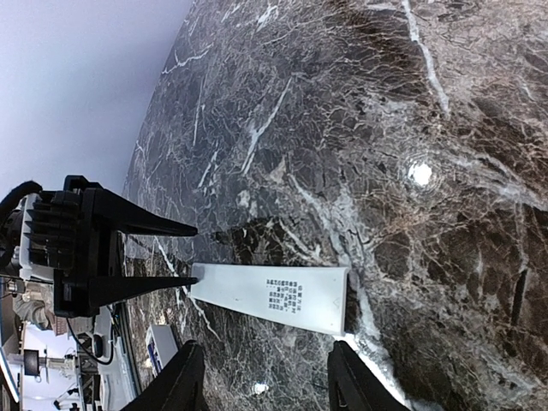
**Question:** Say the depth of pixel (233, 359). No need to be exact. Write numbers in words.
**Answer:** seventeen centimetres

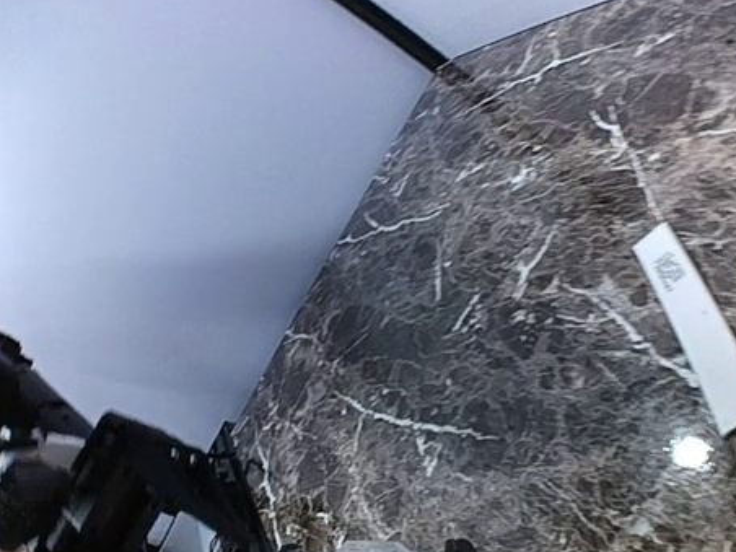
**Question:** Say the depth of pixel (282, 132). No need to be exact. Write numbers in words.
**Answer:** eighty-seven centimetres

